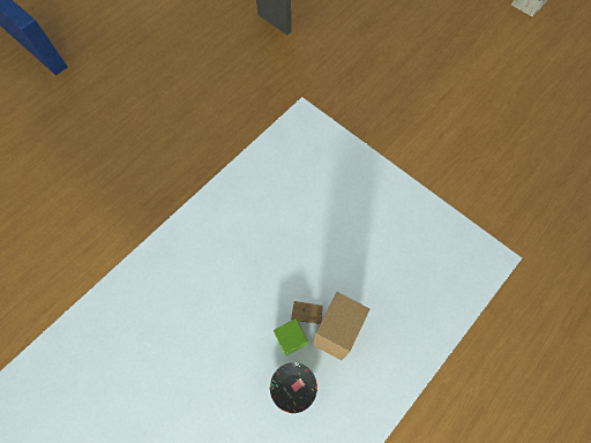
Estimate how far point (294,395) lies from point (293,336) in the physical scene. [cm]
13.5
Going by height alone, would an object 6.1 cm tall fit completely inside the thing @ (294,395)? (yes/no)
no
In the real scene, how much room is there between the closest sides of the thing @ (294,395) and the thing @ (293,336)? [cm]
1.9
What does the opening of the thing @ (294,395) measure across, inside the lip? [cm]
10.5
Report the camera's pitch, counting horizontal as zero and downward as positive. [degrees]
68
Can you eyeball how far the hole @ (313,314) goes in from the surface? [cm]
0.3
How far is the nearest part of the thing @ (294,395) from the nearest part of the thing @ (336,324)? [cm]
5.3
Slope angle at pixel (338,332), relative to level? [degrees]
0
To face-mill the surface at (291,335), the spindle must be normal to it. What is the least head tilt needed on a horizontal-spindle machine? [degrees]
90
